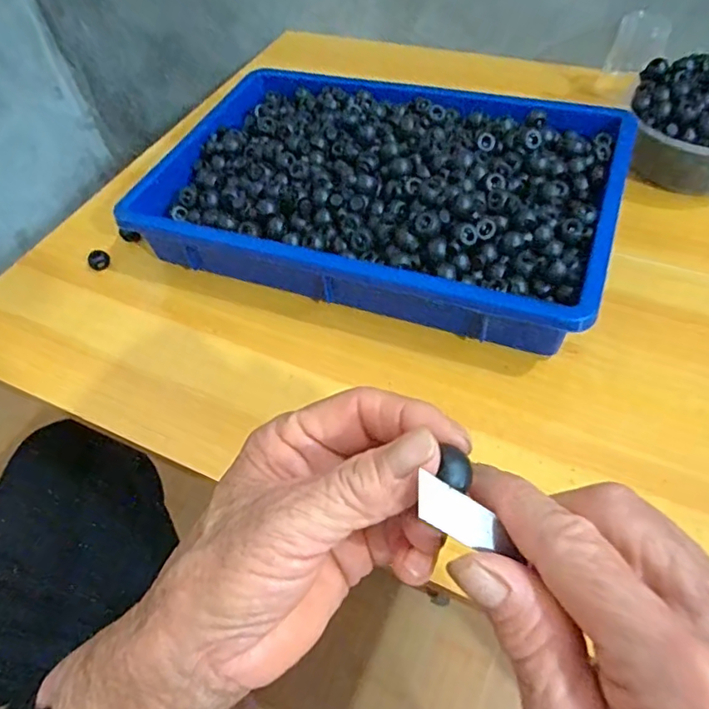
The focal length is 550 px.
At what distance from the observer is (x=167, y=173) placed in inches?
19.04

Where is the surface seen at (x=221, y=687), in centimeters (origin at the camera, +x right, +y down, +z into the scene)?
(-4.6, 11.4, 18.9)

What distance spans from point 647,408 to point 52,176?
1.154 metres

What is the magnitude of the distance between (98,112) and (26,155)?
0.518ft

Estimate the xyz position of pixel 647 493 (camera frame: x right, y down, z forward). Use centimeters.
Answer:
(17.6, 8.3, 33.2)

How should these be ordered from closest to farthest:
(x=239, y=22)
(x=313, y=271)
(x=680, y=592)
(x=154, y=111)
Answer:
(x=680, y=592), (x=313, y=271), (x=239, y=22), (x=154, y=111)

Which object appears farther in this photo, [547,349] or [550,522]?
[547,349]

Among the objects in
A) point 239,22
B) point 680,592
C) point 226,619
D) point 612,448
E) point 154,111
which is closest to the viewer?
point 680,592

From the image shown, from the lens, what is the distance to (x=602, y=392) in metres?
0.375

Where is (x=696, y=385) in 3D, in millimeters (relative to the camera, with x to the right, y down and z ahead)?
(229, 21, 370)

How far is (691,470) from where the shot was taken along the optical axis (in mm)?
335

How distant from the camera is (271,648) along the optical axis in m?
0.192

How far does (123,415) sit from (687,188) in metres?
0.501

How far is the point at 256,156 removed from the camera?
0.451 meters

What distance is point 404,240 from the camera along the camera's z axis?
382 millimetres

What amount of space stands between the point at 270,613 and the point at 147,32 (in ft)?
3.199

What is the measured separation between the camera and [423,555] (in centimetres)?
18.1

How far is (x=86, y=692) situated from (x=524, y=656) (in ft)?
0.488

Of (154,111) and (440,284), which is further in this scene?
(154,111)

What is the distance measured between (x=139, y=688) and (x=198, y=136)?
1.501ft

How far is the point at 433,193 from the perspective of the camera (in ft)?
1.268

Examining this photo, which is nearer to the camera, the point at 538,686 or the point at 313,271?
the point at 538,686

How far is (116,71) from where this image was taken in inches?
38.01
